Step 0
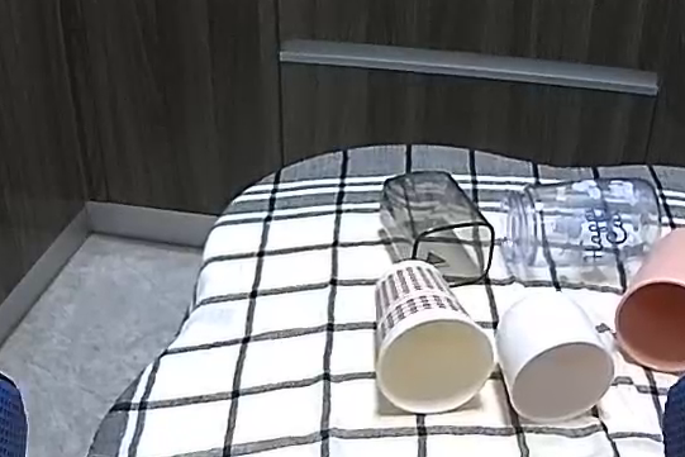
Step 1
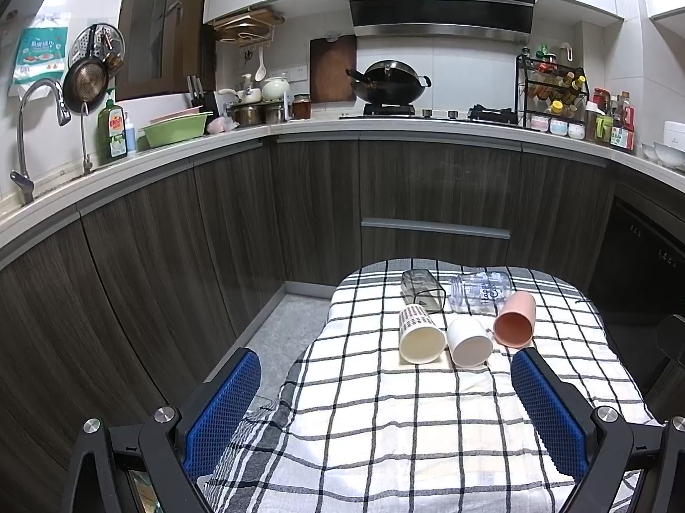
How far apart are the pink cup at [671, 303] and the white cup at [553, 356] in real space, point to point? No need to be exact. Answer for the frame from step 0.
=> about 13 cm
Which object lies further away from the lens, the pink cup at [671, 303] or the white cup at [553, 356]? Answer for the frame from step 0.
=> the pink cup
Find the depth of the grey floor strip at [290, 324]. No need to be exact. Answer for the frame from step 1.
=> about 130 cm
